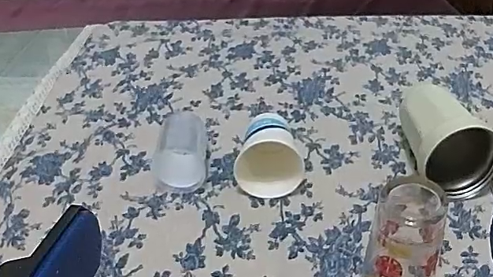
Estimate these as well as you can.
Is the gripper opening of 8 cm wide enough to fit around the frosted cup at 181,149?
yes
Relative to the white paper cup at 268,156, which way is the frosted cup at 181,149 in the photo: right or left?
left
